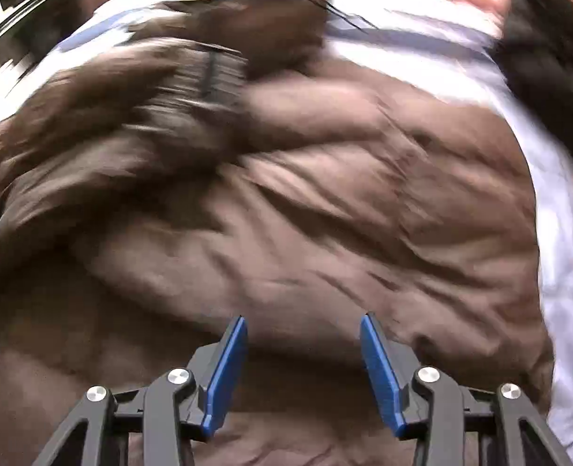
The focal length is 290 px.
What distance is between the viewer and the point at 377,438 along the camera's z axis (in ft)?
0.383

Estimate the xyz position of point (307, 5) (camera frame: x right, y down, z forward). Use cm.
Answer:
(1.8, -24.0, 23.3)

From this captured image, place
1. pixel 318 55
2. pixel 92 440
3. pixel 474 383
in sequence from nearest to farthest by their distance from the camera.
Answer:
pixel 92 440 → pixel 474 383 → pixel 318 55

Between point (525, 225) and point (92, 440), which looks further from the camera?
point (525, 225)

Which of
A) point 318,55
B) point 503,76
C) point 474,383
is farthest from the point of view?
point 503,76

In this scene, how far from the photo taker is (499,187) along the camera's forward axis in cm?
15.8

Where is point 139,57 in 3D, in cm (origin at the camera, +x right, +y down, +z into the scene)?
(-10.0, -11.8, 14.9)

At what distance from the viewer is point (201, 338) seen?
0.148m

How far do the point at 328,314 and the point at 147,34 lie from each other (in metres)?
0.285

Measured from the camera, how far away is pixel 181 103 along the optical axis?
6.50 inches

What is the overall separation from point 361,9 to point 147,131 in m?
0.447

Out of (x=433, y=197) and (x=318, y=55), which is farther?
(x=318, y=55)

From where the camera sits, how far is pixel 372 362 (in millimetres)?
85

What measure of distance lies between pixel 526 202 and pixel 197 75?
254mm

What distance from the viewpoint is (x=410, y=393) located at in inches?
2.47

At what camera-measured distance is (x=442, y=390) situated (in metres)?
0.058

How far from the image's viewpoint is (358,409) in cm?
12.7

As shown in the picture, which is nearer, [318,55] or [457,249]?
[457,249]

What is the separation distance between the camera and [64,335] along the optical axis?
0.453ft

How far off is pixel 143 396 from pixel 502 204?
21.7 cm

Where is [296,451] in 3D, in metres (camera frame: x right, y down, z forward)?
(0.003, 0.109, 0.115)

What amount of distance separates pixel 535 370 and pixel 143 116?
0.296m

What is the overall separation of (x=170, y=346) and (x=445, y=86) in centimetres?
38.5
